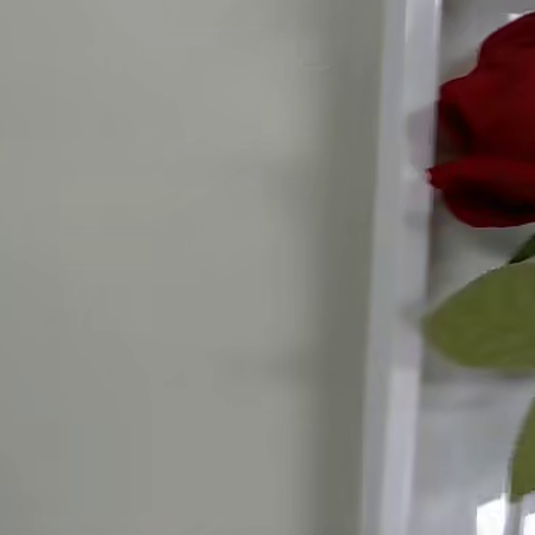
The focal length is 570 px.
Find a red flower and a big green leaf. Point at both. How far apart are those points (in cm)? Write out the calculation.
Red flower: at (512, 122), depth ~ 18.8 cm
Big green leaf: at (525, 316), depth ~ 20.6 cm
Difference in the image plane ~ 6.6 cm
Depth difference = 20.6 - 18.8 = 1.8 cm
Straight-line distance = sqrt(difference in the image plane**2 + depth difference**2) = sqrt(6.6**2 + 1.8**2) = 6.8 cm
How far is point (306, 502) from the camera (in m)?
0.27
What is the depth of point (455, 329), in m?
0.21
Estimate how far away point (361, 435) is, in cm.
26.6
